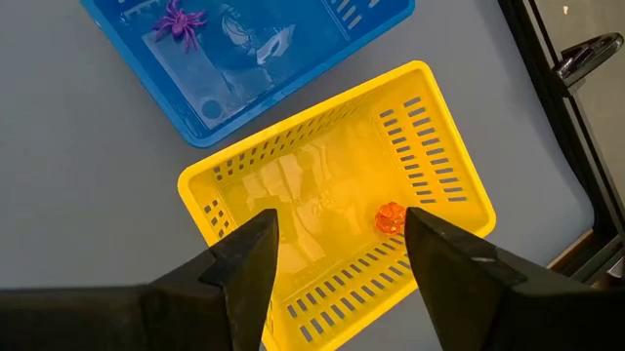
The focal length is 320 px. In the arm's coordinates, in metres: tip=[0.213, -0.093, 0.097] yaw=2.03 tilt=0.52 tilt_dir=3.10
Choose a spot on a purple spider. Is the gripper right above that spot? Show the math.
Purple spider: pixel (176, 19)
Where the gripper would land: (283, 216)
Offset right in the image ≈ -0.070 m
Offset up in the image ≈ 0.122 m
Image right, in the arm's axes = (cos(yaw), sin(yaw)) = (cos(2.03), sin(2.03)) = (-0.443, 0.896)
Image up, in the arm's axes = (-sin(yaw), cos(yaw)) = (-0.896, -0.443)
Move = offset right * image right + offset up * image up = -0.070 * (-0.443, 0.896) + 0.122 * (-0.896, -0.443) = (-0.078, -0.117) m
New position = tip + move = (0.213, -0.093) + (-0.078, -0.117) = (0.135, -0.210) m
Length of the move = sqrt((-0.078)^2 + (-0.117)^2) = 0.141 m
Lined up (within 0.02 m)? 0.141 >= 0.02, so no
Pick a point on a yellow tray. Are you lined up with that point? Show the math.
Yellow tray: pixel (292, 160)
Where the gripper would land: (283, 216)
Offset right in the image ≈ 0.006 m
Offset up in the image ≈ 0.037 m
Image right, in the arm's axes = (cos(yaw), sin(yaw)) = (cos(2.03), sin(2.03)) = (-0.443, 0.896)
Image up, in the arm's axes = (-sin(yaw), cos(yaw)) = (-0.896, -0.443)
Move = offset right * image right + offset up * image up = 0.006 * (-0.443, 0.896) + 0.037 * (-0.896, -0.443) = (-0.036, -0.011) m
New position = tip + move = (0.213, -0.093) + (-0.036, -0.011) = (0.177, -0.104) m
Length of the move = sqrt((-0.036)^2 + (-0.011)^2) = 0.038 m
Lined up (within 0.02 m)? 0.038 >= 0.02, so no
